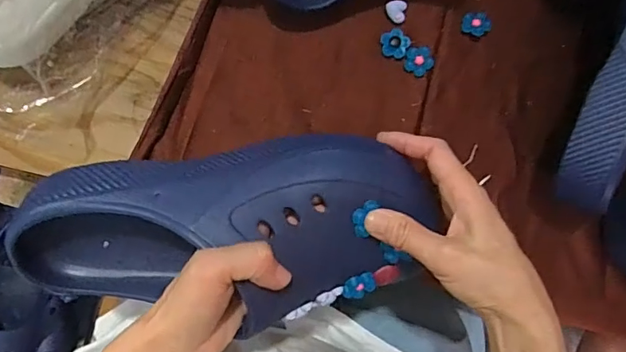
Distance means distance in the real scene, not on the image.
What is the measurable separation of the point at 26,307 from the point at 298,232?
0.584 metres

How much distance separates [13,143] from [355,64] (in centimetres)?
29.5

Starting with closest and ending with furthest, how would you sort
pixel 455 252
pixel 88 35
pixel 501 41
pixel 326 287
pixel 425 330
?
pixel 455 252, pixel 326 287, pixel 88 35, pixel 501 41, pixel 425 330

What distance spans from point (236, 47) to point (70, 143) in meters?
0.158

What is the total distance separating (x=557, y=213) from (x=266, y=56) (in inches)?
11.43

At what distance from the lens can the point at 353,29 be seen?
0.436 meters

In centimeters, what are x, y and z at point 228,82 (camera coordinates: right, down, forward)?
(-7.1, -7.9, 41.7)

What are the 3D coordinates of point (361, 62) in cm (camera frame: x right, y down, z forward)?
(4.3, -10.0, 43.3)

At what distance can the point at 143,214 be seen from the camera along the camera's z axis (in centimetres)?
30.1

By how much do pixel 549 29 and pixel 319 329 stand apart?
1.195ft

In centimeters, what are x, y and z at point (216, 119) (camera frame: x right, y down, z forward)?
(-8.1, -4.7, 41.4)

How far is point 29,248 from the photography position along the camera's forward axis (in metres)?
0.335

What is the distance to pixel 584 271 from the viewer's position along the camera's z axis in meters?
0.437

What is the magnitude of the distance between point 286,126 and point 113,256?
0.552ft

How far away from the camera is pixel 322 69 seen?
0.429 metres

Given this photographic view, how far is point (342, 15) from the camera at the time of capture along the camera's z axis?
1.427 ft

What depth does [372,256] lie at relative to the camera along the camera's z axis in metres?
0.339

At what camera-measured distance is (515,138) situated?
438 mm

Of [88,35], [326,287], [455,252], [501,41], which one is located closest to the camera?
[455,252]

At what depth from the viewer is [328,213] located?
0.322m

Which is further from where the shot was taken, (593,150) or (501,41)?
(501,41)

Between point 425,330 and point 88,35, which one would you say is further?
point 425,330

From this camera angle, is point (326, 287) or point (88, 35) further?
point (88, 35)
